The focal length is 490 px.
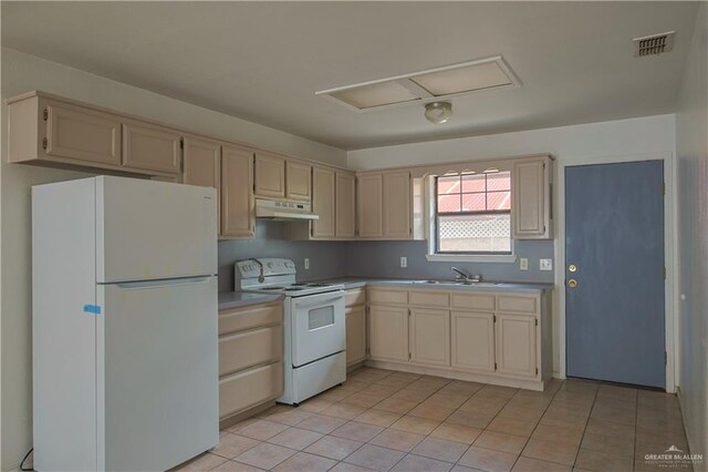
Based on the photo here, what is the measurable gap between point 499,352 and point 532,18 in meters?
2.90

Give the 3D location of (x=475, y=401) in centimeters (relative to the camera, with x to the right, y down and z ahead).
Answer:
(98, 134, 396)

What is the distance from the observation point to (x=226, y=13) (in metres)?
2.32

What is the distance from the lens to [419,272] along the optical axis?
5344 mm

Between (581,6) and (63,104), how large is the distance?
2697 mm

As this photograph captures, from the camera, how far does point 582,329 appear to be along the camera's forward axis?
451 cm

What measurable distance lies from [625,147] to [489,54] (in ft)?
7.35

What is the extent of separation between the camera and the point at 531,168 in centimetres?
450

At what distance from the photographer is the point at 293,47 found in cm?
272

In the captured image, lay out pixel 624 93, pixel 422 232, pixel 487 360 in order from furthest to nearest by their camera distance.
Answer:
1. pixel 422 232
2. pixel 487 360
3. pixel 624 93

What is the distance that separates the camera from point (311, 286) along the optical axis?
4.36 meters

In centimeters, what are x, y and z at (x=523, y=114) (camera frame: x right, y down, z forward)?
(145, -104, 418)

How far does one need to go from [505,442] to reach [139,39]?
10.6 feet

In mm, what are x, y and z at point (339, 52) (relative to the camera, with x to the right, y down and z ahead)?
(-86, -1049, 2801)

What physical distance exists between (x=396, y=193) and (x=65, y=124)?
10.7ft

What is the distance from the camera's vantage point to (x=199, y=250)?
2969 mm

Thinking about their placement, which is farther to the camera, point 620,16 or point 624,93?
point 624,93

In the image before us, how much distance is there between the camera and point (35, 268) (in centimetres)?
273

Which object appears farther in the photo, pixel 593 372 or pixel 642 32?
pixel 593 372

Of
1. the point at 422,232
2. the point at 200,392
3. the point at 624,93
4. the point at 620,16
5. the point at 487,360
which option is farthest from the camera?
the point at 422,232

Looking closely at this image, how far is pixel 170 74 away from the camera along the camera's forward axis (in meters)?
3.16

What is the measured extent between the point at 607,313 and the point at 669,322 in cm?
47

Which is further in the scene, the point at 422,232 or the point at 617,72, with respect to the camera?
the point at 422,232
